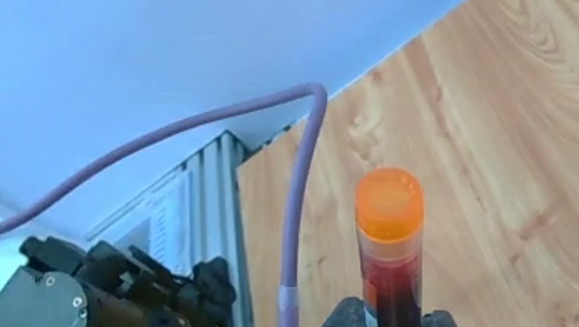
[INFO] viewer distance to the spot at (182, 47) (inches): 34.0
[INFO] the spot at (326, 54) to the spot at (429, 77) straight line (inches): 7.1
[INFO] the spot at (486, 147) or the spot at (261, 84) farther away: spot at (261, 84)
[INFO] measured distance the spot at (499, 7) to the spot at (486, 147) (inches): 7.2
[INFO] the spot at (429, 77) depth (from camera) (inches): 28.8
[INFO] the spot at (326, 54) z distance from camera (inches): 34.6
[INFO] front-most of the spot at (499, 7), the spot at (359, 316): spot at (359, 316)
